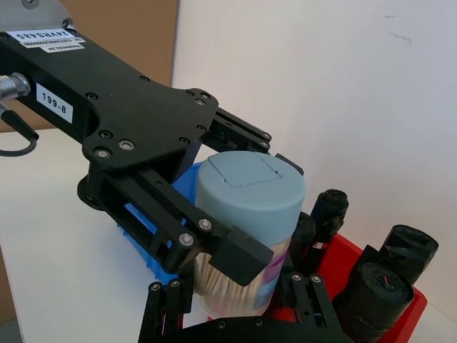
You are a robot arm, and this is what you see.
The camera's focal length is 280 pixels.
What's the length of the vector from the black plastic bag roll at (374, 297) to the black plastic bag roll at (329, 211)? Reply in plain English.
From the black plastic bag roll at (374, 297) to the black plastic bag roll at (329, 211) it is 0.131m.
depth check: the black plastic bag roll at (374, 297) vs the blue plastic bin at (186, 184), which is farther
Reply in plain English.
Depth comparison of the black plastic bag roll at (374, 297) and the blue plastic bin at (186, 184): the farther is the blue plastic bin.
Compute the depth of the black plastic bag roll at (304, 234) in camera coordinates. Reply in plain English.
The black plastic bag roll at (304, 234) sits 0.274m from the camera.
